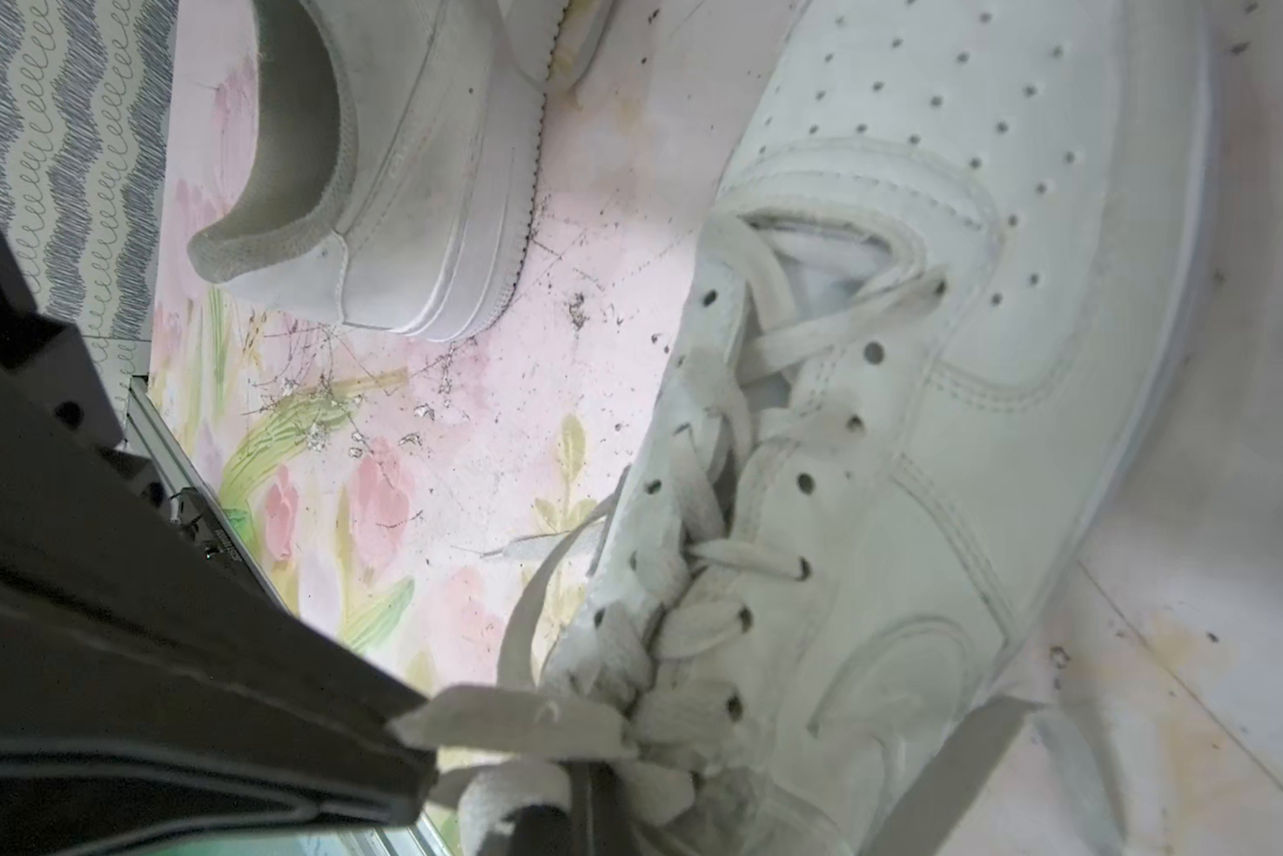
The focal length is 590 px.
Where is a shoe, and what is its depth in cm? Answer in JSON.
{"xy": [951, 240], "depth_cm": 10.2}
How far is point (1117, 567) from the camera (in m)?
0.137
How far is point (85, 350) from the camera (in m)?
0.110
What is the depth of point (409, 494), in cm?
31.9
